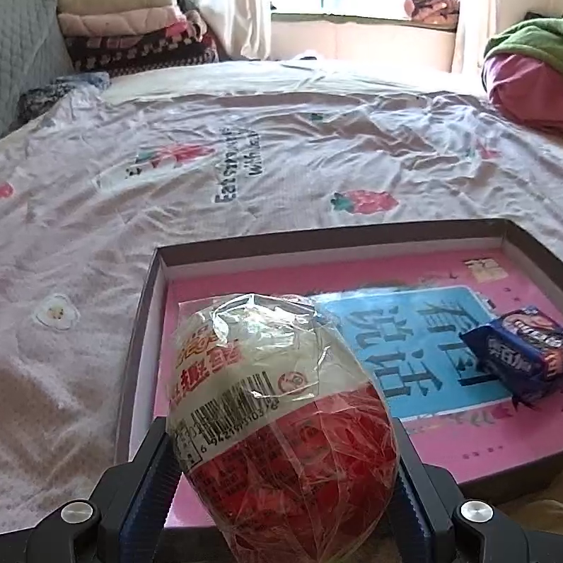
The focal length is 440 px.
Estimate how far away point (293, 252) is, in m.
0.34
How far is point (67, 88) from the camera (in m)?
1.04
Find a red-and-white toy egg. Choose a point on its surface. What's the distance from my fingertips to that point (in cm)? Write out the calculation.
Where the fingertips would meet: pixel (281, 427), depth ~ 13.1 cm
Red-and-white toy egg: pixel (282, 431), depth ~ 8.6 cm
Ahead = object depth - fingertip depth = 8.6 - 13.1 = -4.5 cm
Right of the fingertips ~ 0.0 cm
Down from the fingertips ~ -1.1 cm
Straight-line distance = sqrt(ahead**2 + right**2 + down**2) = sqrt((-4.5)**2 + 0.0**2 + (-1.1)**2) = 4.6 cm
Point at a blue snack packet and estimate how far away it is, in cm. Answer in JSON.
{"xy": [530, 353], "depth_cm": 21.1}
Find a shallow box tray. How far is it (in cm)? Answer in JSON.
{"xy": [501, 236], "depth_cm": 34.9}
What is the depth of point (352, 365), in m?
0.10
